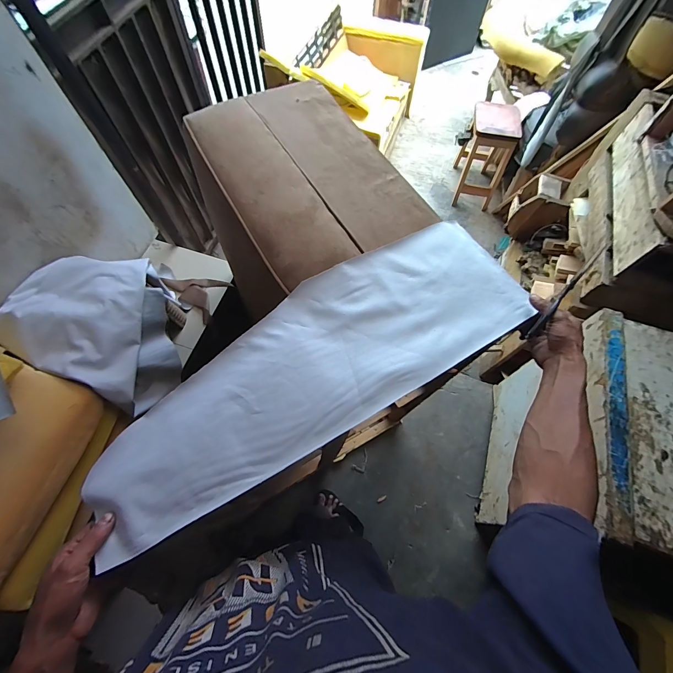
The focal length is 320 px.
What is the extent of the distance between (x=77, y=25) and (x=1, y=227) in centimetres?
60.7

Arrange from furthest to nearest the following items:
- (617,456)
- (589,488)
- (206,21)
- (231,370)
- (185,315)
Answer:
(206,21), (185,315), (617,456), (231,370), (589,488)

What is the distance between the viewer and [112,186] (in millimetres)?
1056

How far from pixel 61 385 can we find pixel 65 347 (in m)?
0.112

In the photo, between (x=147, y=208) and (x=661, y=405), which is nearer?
(x=661, y=405)

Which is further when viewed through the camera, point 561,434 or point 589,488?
point 561,434

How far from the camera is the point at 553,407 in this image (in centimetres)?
45.1

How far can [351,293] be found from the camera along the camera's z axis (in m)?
0.569

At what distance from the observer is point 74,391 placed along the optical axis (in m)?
0.803

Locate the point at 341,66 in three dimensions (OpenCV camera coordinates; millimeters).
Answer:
(30, -1725, 2069)

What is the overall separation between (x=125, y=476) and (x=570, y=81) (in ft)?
7.061

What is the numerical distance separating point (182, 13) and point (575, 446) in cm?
183.6

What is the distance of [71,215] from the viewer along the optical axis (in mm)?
954

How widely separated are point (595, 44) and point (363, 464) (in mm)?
1999

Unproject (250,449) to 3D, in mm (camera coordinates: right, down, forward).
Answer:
(-121, 161, 459)

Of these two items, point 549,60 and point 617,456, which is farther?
point 549,60

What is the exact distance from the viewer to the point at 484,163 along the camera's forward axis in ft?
7.129

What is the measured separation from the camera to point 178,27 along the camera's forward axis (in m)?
1.217

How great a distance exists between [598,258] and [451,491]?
99.9cm

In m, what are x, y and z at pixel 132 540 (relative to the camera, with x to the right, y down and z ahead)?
(-0.251, 0.251, 0.398)

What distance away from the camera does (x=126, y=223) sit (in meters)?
1.163

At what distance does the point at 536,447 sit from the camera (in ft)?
1.360

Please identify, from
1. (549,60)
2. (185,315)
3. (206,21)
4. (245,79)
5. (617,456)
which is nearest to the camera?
(617,456)
